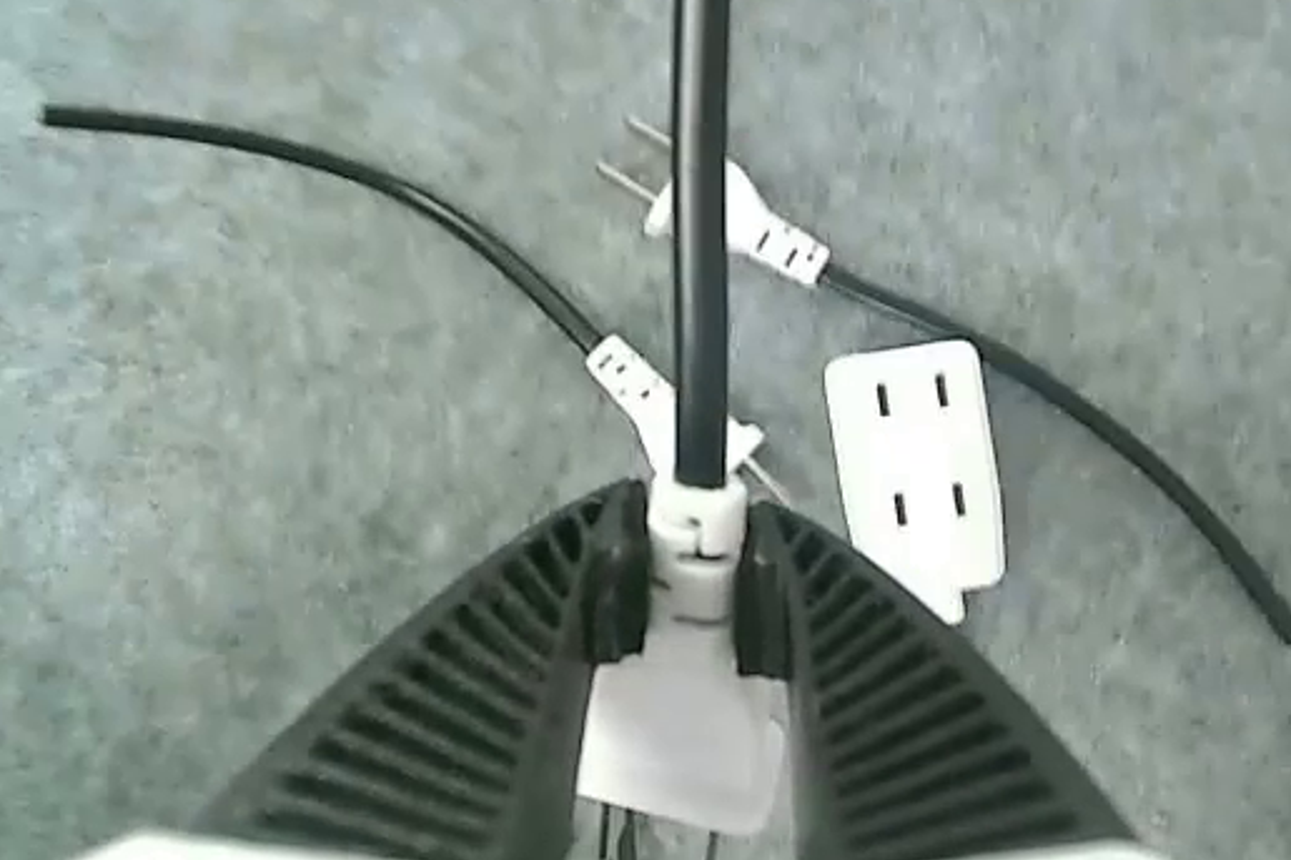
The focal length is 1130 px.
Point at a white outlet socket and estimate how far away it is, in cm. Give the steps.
Position in the image: (913, 470)
Edges: (840, 497), (996, 474)
Span in the image = √((996 − 840)² + (497 − 474)²) = 158 px
Actual span ≈ 3.2 cm
Distance from the camera = focal length × actual span ÷ span in the image = 1130 × 3.2 ÷ 158 = 22.9 cm
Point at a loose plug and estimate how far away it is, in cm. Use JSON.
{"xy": [617, 369], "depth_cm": 23.8}
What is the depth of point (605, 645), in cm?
11.3
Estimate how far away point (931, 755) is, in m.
0.090
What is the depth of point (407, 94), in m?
0.255
